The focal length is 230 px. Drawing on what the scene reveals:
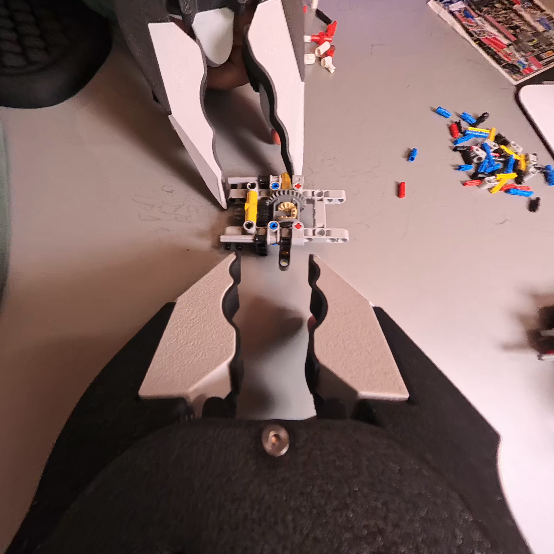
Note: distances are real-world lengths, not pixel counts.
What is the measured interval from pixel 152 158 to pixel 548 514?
0.365 m

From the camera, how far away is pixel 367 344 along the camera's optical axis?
76 millimetres

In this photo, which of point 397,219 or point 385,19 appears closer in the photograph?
point 397,219

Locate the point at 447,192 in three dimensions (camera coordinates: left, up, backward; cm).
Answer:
(-15.8, 7.8, -21.6)

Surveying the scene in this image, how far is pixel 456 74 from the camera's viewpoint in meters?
0.272

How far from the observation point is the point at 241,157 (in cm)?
19.9

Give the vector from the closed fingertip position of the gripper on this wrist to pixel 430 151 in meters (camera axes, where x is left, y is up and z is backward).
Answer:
(-0.151, 0.109, -0.077)

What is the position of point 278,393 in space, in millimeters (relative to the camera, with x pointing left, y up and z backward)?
(-1, -74, -147)

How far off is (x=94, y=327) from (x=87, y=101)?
0.192m

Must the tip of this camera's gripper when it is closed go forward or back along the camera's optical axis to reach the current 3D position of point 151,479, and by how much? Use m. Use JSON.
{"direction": "back", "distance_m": 0.109}

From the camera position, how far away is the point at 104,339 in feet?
0.473

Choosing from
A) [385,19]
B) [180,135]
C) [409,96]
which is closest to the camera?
[180,135]

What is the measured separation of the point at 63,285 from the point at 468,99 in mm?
423

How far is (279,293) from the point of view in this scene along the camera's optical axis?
0.167m

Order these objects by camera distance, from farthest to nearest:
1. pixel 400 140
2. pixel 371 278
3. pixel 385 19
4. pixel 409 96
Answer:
pixel 385 19 > pixel 409 96 > pixel 400 140 > pixel 371 278

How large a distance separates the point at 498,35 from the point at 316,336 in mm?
497

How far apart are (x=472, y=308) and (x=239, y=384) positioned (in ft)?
0.608

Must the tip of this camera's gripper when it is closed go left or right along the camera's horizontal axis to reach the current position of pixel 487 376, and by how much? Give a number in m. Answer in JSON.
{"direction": "right", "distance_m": 0.151}

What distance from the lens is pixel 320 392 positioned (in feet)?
0.253

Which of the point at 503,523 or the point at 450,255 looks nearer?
the point at 503,523

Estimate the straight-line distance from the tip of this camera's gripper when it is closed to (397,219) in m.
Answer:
0.119

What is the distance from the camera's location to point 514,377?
6.67 inches

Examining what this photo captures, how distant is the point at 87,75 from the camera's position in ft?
0.654

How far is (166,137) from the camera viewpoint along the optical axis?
195mm

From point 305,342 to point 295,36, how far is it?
0.190 m

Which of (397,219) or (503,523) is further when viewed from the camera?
(397,219)

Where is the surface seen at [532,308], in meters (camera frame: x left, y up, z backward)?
(-0.208, -0.025, -0.189)
